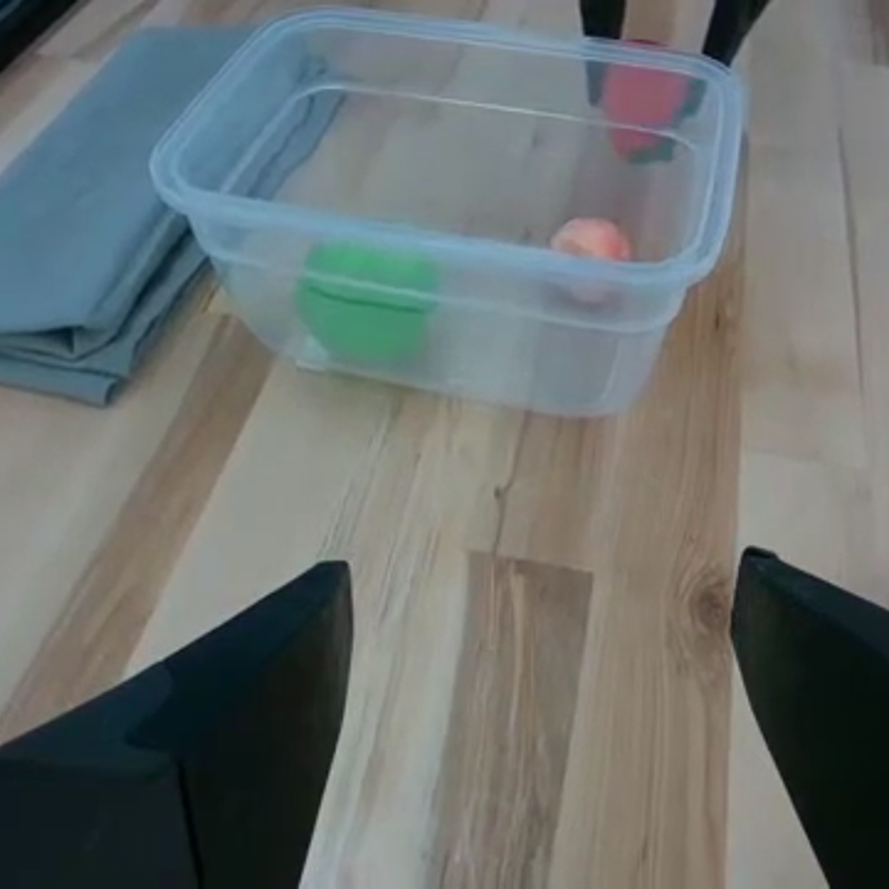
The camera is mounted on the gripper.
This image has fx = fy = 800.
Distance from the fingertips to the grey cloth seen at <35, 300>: 10.4 inches.
